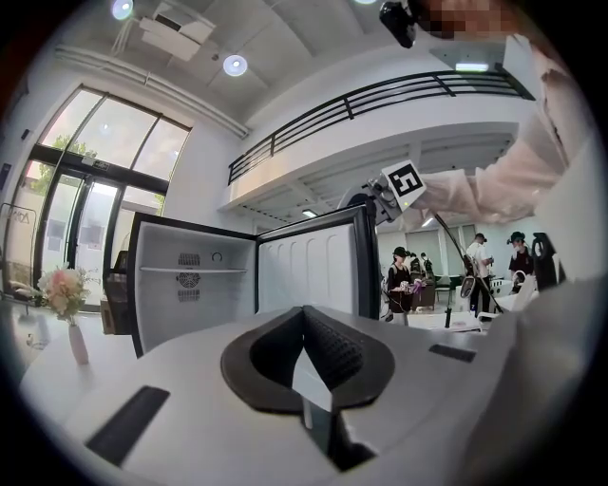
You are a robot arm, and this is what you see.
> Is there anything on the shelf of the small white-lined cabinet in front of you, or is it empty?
It looks empty.
> Along the viewing direction, how far away is the spot at pixel (215,306)?
0.54m.
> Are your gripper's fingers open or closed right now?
The fingers' tips are together, so the gripper looks closed.
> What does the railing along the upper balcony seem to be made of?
It seems to be made of black-painted metal.
> Compute the norm of the vector from the spot at pixel (303,123) to the open fridge seen at (190,286).
2.82m.
> Which object, the spot at pixel (303,123) or the open fridge seen at (190,286), has more distance to the camera?
The spot at pixel (303,123).
